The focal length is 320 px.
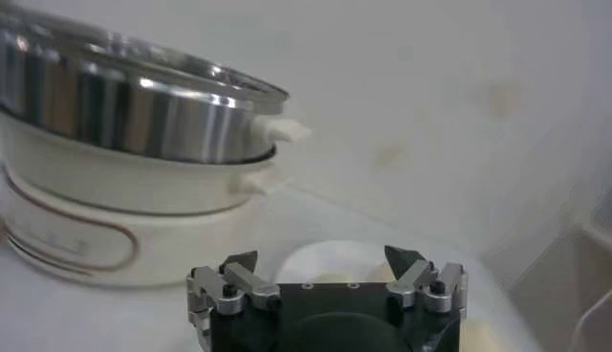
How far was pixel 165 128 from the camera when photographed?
0.25 meters

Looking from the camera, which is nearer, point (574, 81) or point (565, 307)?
point (574, 81)

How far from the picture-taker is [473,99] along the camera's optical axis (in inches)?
24.08

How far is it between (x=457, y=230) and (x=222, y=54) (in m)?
0.65

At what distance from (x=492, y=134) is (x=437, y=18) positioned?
9.81 inches

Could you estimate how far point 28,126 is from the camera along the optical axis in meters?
0.24

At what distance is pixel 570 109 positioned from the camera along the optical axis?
0.58m

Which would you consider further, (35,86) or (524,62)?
(524,62)

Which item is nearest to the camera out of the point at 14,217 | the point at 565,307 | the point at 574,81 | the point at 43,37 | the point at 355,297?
the point at 355,297

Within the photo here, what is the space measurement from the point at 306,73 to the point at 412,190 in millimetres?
340

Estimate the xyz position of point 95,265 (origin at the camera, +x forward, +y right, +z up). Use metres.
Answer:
(0.277, -0.189, -0.074)

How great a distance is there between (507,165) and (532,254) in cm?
19.6

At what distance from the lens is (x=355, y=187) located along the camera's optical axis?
2.265 feet

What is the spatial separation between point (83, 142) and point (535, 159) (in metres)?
0.72

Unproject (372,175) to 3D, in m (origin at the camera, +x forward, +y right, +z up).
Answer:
(0.679, 0.138, 0.014)

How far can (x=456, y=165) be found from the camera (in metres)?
0.64

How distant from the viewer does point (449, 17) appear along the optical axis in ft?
1.96

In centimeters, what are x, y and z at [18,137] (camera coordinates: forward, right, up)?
(24.9, -23.1, 3.6)

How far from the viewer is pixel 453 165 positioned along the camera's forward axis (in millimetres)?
641

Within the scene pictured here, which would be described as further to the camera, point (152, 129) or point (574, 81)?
point (574, 81)

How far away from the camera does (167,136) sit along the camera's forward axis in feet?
0.82

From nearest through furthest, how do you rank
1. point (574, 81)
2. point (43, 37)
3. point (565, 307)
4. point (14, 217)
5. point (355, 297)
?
point (355, 297) < point (43, 37) < point (14, 217) < point (574, 81) < point (565, 307)

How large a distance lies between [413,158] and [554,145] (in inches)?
10.19
